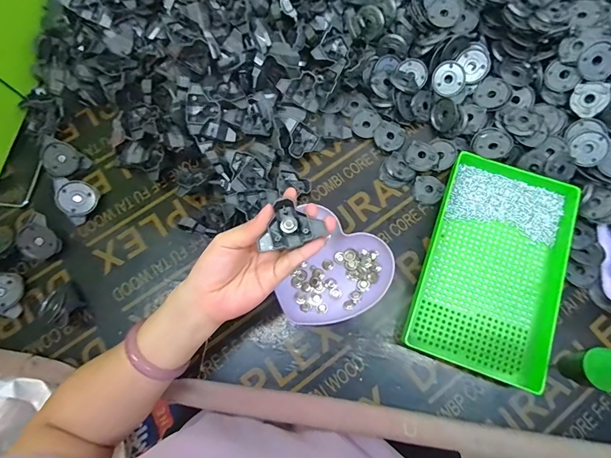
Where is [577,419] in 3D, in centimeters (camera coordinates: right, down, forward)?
(30.1, 21.1, 37.6)

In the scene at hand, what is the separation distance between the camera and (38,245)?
451 millimetres

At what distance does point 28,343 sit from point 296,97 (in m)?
0.442

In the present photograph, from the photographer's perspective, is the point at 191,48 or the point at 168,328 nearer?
the point at 168,328

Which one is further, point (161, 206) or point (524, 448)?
point (161, 206)

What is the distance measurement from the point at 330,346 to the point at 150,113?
15.15 inches

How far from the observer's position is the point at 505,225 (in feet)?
1.396

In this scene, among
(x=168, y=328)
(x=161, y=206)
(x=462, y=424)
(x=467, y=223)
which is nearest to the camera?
(x=168, y=328)

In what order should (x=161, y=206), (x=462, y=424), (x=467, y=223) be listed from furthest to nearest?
(x=161, y=206)
(x=467, y=223)
(x=462, y=424)

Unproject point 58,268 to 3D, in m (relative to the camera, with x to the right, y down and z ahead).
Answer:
(-0.300, 0.048, 0.455)

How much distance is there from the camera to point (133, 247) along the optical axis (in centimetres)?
45.9

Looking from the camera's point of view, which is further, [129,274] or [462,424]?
[129,274]

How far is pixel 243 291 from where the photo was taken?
324mm

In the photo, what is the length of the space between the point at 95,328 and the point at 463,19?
0.598 meters

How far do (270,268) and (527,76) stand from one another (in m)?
0.413

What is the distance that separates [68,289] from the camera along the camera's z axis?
445 millimetres

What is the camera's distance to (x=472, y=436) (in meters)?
0.372

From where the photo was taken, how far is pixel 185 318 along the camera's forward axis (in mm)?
330

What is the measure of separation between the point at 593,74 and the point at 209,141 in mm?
486

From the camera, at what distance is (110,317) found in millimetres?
439

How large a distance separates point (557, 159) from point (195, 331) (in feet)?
1.468

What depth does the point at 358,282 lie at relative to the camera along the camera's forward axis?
1.406 feet

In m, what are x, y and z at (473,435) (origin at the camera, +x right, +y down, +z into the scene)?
(0.182, 0.222, 0.373)
